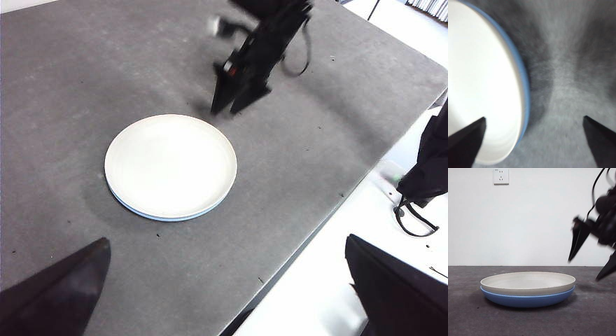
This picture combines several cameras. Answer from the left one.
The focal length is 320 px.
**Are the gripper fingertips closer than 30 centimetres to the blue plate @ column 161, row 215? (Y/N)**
N.

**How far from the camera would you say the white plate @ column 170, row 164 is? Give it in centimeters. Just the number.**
51.7

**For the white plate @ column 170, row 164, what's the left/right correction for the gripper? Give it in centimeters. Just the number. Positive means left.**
9.7

